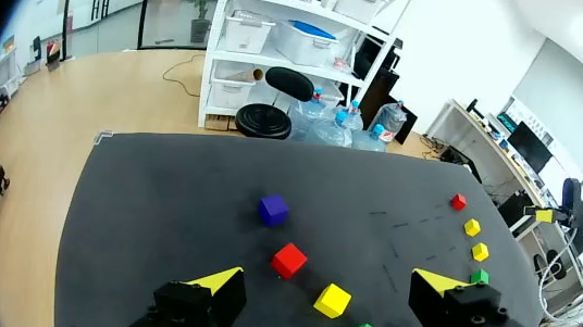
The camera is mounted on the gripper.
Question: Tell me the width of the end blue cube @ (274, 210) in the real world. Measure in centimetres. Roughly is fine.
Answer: 4 cm

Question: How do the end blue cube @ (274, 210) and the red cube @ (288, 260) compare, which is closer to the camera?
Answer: the red cube

